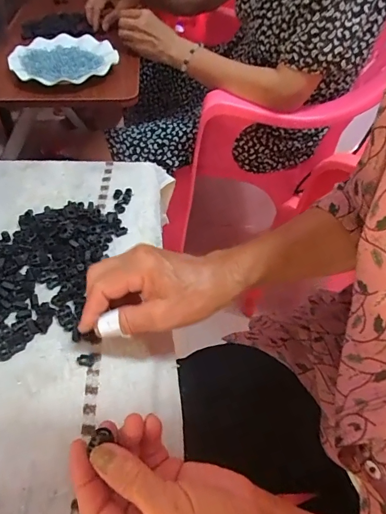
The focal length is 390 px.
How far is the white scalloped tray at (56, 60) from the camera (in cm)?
72.1
